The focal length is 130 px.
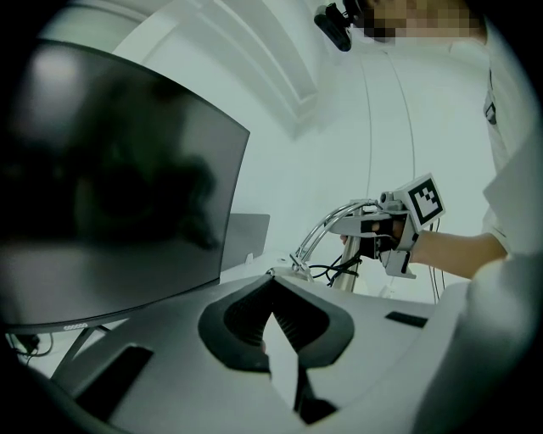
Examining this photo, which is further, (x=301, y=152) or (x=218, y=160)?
(x=301, y=152)

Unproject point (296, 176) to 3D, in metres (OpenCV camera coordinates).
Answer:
(0.171, -0.274, 0.864)

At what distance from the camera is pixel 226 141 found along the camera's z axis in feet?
0.66

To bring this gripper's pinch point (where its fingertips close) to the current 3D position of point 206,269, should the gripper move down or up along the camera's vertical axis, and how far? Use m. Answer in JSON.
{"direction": "down", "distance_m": 0.061}

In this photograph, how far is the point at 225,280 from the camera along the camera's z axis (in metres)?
0.43

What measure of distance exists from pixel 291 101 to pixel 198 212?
95.6 cm

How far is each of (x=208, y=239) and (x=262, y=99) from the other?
672 millimetres

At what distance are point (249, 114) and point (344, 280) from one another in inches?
25.70

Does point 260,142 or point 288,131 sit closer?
point 260,142

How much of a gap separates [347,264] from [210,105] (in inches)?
13.58

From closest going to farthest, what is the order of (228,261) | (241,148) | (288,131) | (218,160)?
(218,160) → (241,148) → (228,261) → (288,131)

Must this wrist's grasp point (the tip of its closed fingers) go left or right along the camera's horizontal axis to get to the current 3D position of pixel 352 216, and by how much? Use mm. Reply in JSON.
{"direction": "right", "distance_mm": 122}

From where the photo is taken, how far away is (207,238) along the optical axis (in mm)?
230

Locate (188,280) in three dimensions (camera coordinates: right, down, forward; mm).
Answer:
(-163, 126, 209)

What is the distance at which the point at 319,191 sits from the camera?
0.83 meters

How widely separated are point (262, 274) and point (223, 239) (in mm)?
345

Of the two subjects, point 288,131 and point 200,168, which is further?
point 288,131

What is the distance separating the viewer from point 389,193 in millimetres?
181

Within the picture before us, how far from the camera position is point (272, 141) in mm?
641

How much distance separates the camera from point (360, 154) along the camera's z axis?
0.69 meters

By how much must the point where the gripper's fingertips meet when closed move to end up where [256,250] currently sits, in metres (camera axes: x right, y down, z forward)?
(-0.088, 0.127, 0.539)

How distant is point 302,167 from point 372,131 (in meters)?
0.56

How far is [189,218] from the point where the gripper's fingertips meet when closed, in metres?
0.17

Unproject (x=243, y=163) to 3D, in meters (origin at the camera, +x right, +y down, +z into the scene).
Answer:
(-0.119, -0.223, 0.512)

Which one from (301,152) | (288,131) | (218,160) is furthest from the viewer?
(301,152)

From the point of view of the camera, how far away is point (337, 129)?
2.442 ft

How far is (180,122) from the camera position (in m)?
0.13
